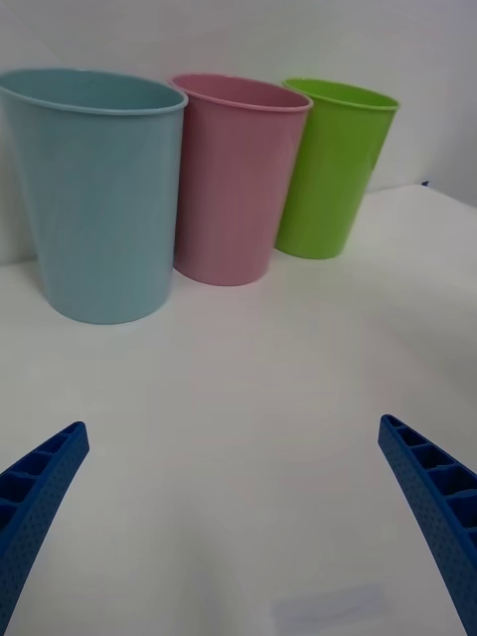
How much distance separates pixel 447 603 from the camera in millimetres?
252

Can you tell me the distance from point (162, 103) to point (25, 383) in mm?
323

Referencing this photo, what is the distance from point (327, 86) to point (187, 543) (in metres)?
0.618

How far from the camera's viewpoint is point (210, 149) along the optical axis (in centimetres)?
42.5

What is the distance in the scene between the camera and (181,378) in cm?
39.9

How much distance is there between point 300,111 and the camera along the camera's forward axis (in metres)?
0.417

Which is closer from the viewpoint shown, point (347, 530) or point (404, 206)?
point (347, 530)

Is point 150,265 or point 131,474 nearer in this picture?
point 131,474

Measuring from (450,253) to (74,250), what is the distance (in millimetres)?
629

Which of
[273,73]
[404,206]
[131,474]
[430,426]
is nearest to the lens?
[131,474]

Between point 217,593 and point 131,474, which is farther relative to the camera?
point 131,474

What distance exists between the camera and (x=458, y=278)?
63.3cm

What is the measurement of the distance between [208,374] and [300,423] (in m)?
0.107

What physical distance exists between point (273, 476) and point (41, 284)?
0.360 metres

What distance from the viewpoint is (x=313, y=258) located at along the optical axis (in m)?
0.623

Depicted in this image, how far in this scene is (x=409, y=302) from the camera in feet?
1.839

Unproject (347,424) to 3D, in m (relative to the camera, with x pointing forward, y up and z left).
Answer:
(0.373, -0.100, -0.105)

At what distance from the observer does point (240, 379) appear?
0.408 meters

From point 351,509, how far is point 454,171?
3.258 feet

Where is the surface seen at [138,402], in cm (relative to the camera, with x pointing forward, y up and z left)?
(36.8, -7.8, 9.3)

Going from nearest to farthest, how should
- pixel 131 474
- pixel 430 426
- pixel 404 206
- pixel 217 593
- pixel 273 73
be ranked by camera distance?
pixel 217 593 → pixel 131 474 → pixel 430 426 → pixel 273 73 → pixel 404 206

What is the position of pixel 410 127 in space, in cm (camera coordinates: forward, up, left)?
(79.6, 39.6, -35.7)

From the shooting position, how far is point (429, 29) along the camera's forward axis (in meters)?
0.661
